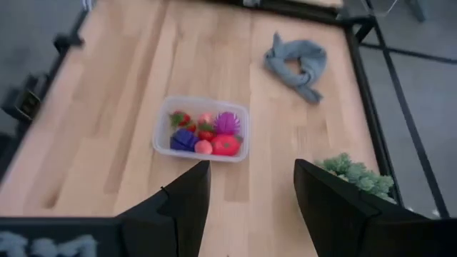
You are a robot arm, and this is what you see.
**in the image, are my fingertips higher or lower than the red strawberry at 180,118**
lower

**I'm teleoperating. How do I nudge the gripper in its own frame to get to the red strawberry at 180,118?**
left: 10.9 centimeters, down: 8.3 centimeters and forward: 34.0 centimeters

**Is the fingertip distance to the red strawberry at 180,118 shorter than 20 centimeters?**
no

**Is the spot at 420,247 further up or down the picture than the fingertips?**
down

